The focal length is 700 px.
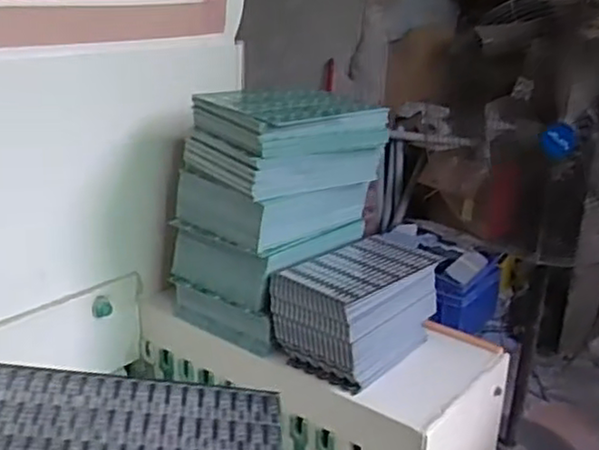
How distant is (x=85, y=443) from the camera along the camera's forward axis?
431mm

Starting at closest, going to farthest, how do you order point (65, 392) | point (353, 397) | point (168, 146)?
1. point (65, 392)
2. point (353, 397)
3. point (168, 146)

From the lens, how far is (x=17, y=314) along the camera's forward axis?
755mm

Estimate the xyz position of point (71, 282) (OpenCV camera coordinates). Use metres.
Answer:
(-0.256, 0.065, 0.796)

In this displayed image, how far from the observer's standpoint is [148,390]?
0.47 m

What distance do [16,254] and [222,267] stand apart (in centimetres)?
21.2

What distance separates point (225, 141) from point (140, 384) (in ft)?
1.12

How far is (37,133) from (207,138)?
0.574 ft

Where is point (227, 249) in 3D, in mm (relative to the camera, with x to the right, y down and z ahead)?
(-78, 27, 769)

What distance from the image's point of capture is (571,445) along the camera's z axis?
223.0 centimetres

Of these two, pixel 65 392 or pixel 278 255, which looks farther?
pixel 278 255

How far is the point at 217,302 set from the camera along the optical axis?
2.587ft

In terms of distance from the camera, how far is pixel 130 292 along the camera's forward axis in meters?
0.87

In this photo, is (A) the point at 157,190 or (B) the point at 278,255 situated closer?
(B) the point at 278,255

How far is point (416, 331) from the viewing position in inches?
31.18

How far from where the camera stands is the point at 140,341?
35.31 inches

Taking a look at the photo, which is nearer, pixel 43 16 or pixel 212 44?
pixel 43 16

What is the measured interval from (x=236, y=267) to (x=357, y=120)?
0.701 ft

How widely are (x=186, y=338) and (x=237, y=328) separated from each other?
10.5 cm

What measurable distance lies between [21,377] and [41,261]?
317 millimetres

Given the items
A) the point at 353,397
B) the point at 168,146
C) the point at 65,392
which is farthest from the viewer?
the point at 168,146

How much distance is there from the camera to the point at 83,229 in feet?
2.58

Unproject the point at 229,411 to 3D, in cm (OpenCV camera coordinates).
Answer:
(-4.7, 12.5, 47.0)
